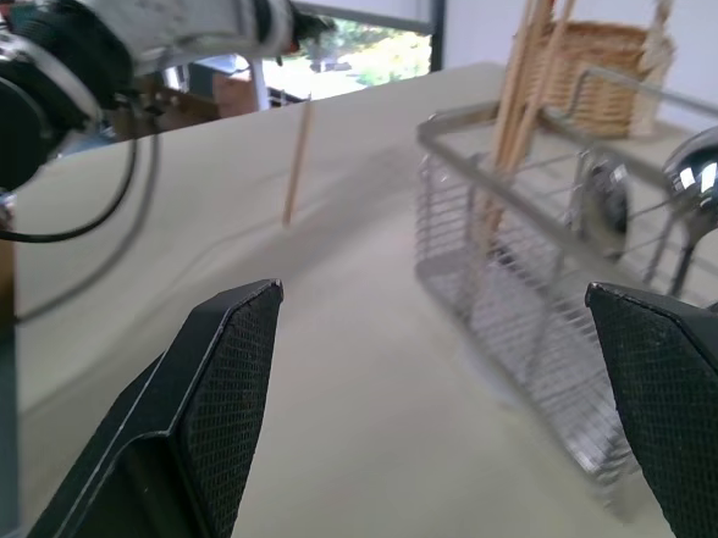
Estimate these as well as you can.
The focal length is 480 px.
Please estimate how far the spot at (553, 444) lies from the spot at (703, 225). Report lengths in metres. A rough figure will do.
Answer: 0.15 m
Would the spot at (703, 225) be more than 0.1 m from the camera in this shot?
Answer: Yep
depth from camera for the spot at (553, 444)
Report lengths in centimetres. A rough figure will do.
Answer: 28 cm
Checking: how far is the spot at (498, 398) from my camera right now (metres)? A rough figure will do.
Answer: 0.31 m
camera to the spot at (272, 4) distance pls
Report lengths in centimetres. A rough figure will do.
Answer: 35 cm
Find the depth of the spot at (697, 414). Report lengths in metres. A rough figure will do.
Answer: 0.07 m
